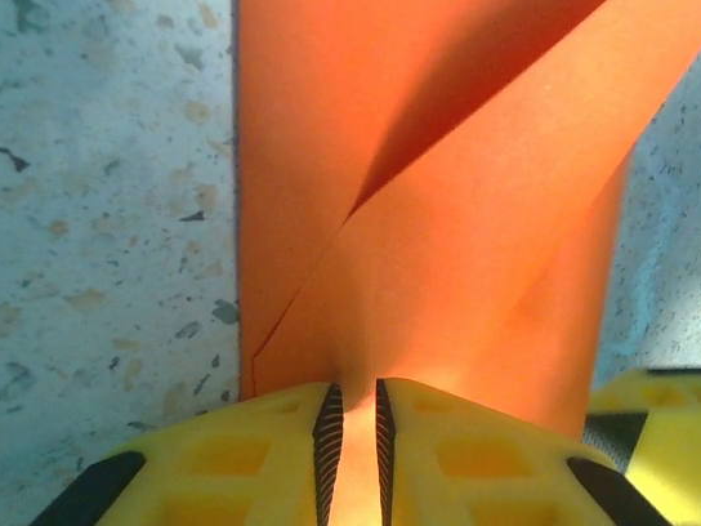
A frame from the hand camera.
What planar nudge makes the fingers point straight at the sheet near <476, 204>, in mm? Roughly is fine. Right by 22 millimeters; up by 33 millimeters
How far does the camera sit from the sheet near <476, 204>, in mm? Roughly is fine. 92 millimeters
